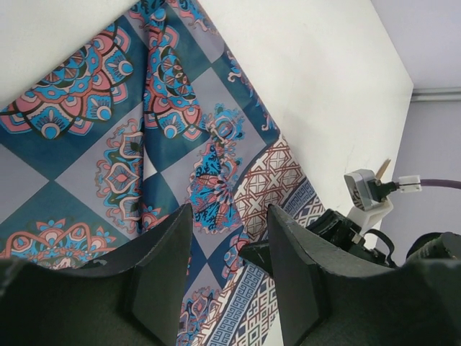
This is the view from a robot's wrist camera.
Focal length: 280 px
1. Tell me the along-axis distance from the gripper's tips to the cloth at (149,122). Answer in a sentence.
The cloth lies ahead of the gripper tips, along the gripper axis, by 91 mm.
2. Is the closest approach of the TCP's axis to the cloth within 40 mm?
no
